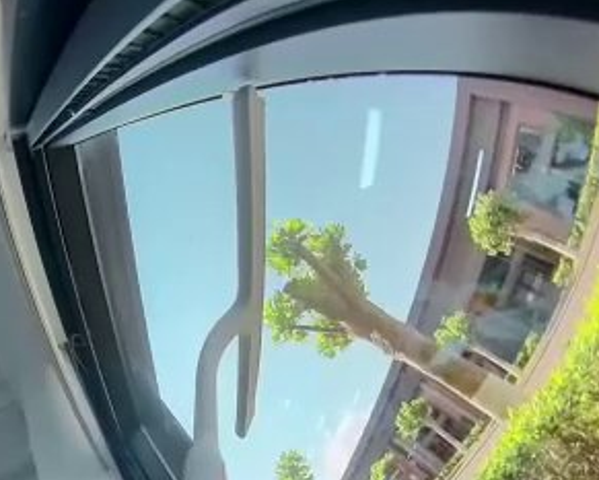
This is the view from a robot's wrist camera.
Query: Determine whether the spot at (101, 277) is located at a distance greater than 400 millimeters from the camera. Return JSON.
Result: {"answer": true}
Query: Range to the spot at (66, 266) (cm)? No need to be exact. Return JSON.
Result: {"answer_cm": 45}
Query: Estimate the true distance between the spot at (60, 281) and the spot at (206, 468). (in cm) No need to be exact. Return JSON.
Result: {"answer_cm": 55}
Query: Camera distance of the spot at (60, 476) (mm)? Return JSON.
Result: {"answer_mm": 496}
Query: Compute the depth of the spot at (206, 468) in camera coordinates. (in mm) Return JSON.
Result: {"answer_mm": 78}
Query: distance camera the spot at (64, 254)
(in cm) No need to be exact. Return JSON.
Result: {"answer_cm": 44}
